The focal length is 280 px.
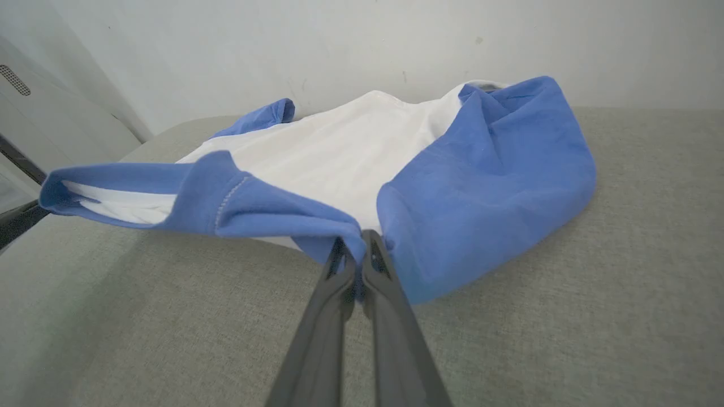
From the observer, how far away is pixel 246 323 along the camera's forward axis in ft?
0.64

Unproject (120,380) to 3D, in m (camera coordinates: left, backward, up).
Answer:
(0.170, -0.189, -0.126)

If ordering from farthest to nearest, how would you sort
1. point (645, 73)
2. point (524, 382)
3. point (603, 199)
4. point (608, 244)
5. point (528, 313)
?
point (645, 73) → point (603, 199) → point (608, 244) → point (528, 313) → point (524, 382)

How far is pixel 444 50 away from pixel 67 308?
1.890ft

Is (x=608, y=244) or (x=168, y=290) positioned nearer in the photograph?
(x=608, y=244)

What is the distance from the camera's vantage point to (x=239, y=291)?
21.2 centimetres

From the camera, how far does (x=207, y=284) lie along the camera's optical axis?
8.77 inches

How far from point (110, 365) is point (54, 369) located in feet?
0.21

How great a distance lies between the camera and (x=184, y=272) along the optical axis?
0.774 ft

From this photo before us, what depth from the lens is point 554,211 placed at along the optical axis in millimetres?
189

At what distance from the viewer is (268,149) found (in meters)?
0.34

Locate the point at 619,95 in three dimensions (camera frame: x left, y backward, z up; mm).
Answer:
(-403, -416, 168)

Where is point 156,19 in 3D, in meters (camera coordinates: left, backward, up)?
(0.441, -0.582, 0.398)

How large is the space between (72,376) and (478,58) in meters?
0.60

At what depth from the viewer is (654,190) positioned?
0.21 meters

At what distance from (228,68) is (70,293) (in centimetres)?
53.1

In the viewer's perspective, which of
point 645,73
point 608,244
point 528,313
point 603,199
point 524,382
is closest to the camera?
point 524,382

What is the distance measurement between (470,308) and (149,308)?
9.56 inches

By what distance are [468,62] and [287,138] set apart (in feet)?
1.07

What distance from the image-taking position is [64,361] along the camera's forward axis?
21.0 cm

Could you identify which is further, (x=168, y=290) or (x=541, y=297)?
(x=168, y=290)

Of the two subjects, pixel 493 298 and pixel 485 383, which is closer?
pixel 485 383

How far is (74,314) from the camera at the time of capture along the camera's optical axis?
0.773ft
